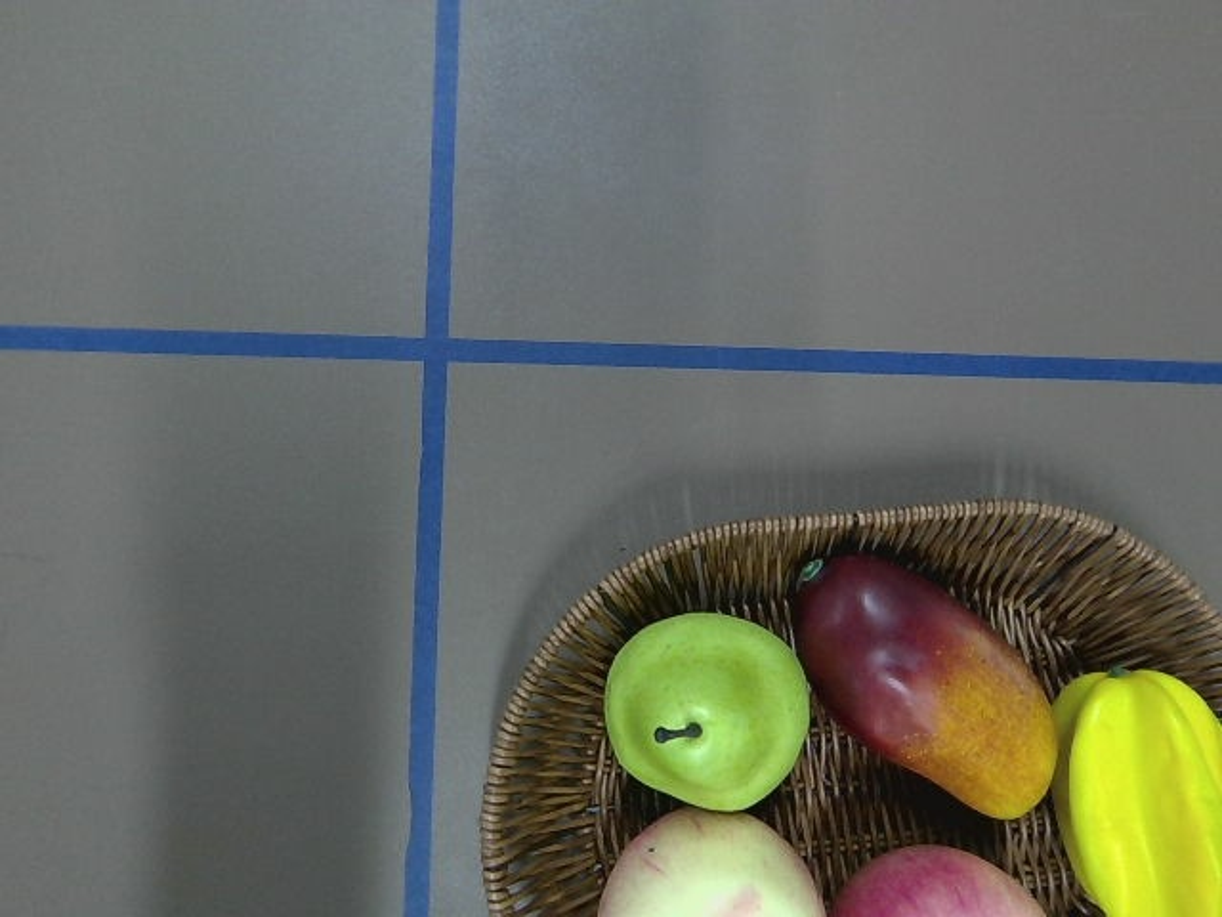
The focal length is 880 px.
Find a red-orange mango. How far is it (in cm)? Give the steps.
Pixel: (927, 677)
Edge pixels: (802, 587), (1049, 779)
Span in pixels = √((1049 − 802)² + (779 − 587)²) = 313 px
Physical span ≈ 11.1 cm
Depth = focal length × physical span ÷ span in pixels = 880 × 11.1 ÷ 313 = 31.2 cm
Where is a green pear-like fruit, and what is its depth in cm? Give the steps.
Pixel: (707, 713)
Edge pixels: (609, 669), (802, 746)
Span in pixels = √((802 − 609)² + (746 − 669)²) = 208 px
Physical span ≈ 7.4 cm
Depth = focal length × physical span ÷ span in pixels = 880 × 7.4 ÷ 208 = 31.3 cm
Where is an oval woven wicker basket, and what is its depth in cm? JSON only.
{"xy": [556, 709], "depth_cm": 34.3}
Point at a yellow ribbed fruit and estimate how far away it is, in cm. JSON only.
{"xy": [1137, 791], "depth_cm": 31.4}
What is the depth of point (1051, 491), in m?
0.390
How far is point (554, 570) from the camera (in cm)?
37.2
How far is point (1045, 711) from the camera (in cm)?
32.3
